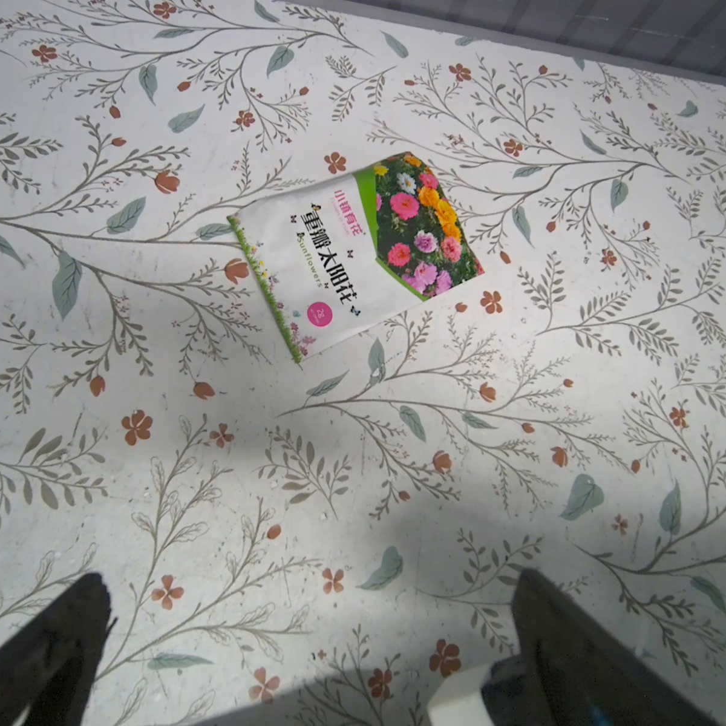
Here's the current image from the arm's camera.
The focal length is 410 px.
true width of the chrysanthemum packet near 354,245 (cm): 10.0
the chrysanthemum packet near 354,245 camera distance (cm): 27.2
